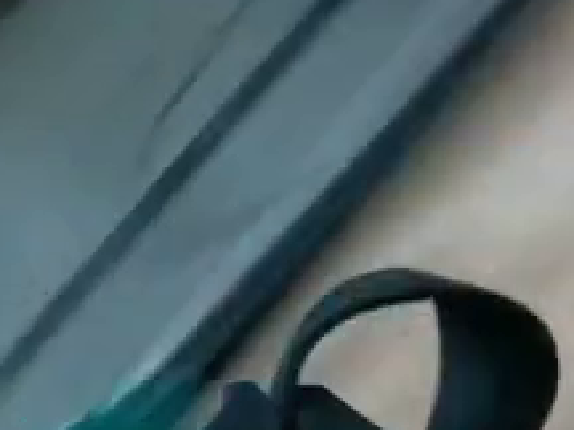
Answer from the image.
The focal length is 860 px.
In the real scene, point <543, 234> and point <240, 364> are separated by 14cm, point to point.
The camera sees point <27, 311> at a depth of 172cm.
Point <357, 402> appears at a camera distance of 34cm.
